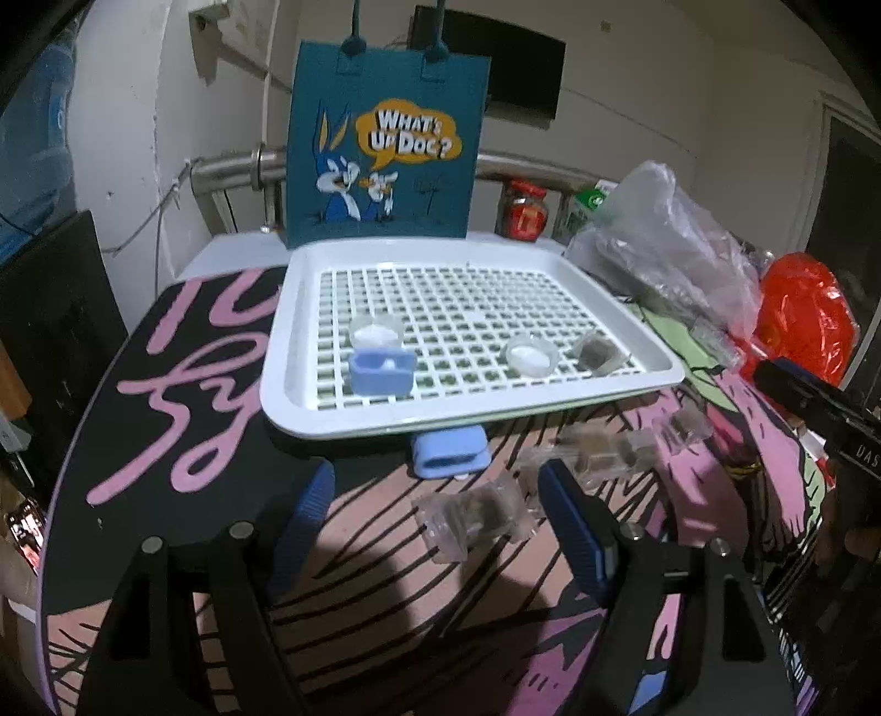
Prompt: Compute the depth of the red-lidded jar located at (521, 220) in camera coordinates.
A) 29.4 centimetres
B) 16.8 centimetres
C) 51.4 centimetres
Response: C) 51.4 centimetres

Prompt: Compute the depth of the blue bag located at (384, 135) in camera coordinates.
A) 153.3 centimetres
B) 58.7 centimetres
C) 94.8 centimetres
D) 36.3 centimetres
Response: D) 36.3 centimetres

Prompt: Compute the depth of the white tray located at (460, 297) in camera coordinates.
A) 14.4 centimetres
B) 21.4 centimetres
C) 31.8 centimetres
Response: C) 31.8 centimetres

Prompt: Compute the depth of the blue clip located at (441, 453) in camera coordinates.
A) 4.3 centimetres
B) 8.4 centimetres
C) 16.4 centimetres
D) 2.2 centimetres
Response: C) 16.4 centimetres

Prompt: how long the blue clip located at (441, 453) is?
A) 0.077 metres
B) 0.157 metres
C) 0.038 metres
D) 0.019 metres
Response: C) 0.038 metres

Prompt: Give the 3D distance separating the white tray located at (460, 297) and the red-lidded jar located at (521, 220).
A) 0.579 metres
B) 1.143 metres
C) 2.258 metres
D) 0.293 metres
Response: D) 0.293 metres

